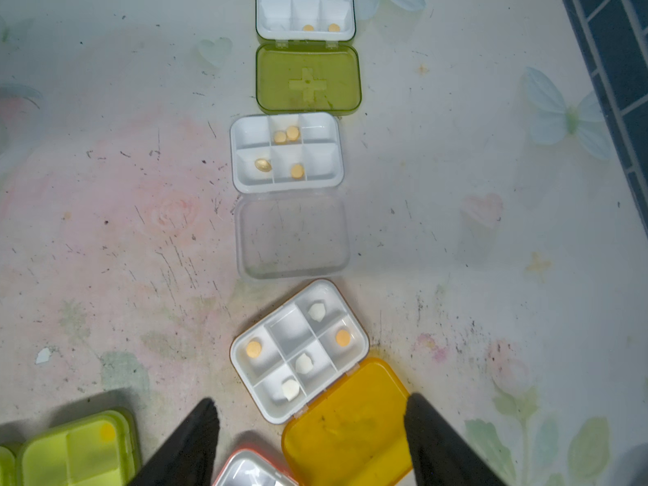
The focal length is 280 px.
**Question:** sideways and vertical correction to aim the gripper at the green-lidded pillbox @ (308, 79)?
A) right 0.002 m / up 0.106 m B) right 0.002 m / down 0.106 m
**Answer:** A)

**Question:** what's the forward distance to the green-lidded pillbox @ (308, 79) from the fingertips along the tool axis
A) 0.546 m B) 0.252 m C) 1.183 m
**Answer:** B)

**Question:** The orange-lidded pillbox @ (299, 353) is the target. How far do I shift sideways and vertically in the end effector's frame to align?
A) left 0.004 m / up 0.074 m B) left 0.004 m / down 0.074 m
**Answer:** B)

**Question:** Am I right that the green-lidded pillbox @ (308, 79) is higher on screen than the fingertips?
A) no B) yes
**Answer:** B)

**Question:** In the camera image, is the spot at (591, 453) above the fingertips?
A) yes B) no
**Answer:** B)

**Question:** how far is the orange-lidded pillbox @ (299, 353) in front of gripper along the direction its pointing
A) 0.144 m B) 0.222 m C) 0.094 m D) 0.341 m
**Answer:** C)

